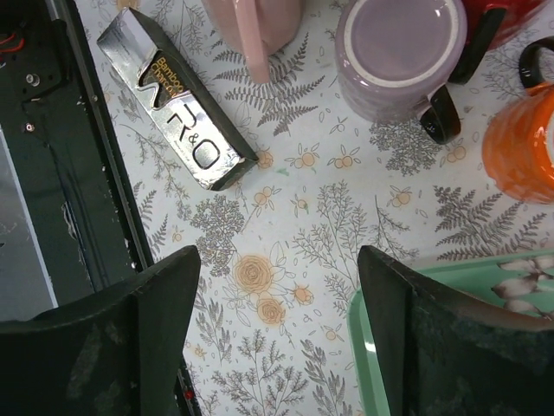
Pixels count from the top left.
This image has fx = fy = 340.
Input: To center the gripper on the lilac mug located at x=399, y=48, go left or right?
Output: Right
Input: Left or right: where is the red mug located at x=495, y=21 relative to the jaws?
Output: Right
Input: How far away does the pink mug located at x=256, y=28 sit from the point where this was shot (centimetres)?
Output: 24.3 centimeters
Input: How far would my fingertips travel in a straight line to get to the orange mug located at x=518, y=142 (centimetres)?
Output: 18.9 centimeters
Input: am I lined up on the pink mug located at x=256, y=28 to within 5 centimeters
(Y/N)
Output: Y
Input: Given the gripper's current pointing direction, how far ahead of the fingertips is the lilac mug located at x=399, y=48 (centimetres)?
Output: 14.1 centimeters
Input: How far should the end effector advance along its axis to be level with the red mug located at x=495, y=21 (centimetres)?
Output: 15.2 centimeters
